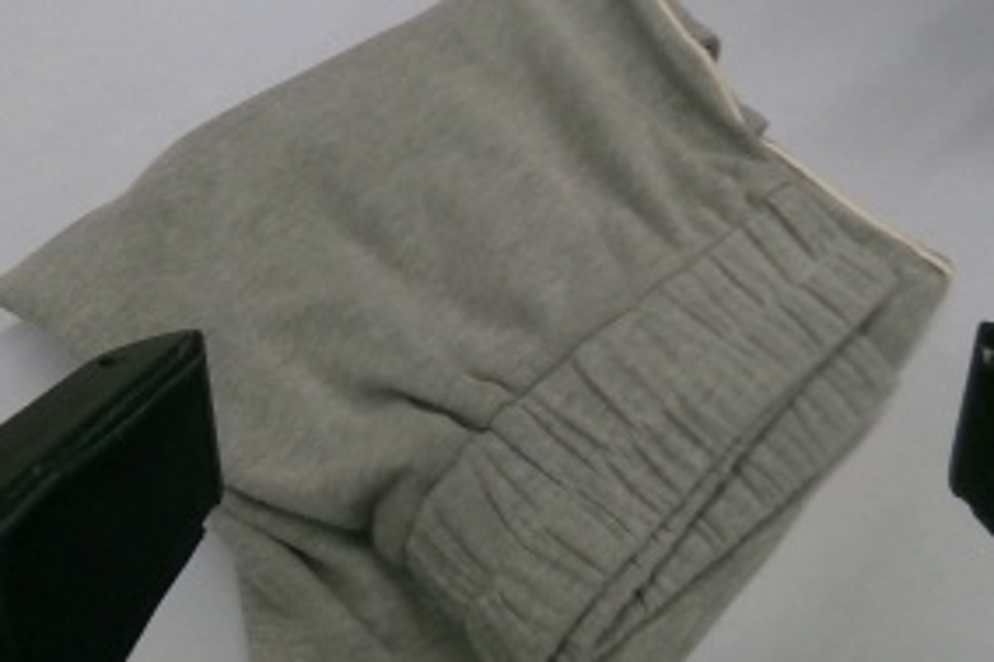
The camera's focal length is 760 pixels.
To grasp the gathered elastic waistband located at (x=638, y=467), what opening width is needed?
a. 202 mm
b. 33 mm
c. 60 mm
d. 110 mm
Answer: c.
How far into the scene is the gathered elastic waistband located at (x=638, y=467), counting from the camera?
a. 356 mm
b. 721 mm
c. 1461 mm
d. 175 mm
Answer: d.
